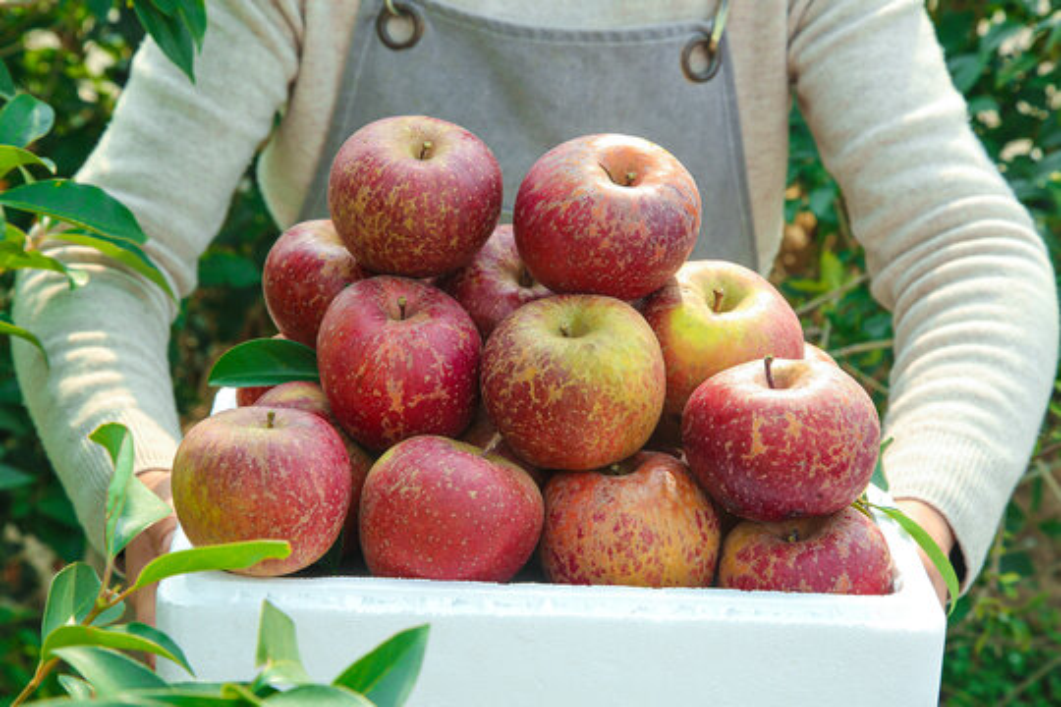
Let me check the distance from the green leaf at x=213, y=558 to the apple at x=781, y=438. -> 262 mm
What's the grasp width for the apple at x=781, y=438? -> 87 mm
